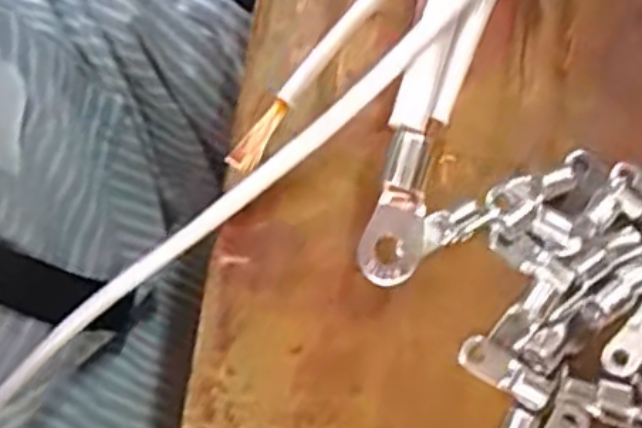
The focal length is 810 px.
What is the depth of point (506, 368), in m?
0.28
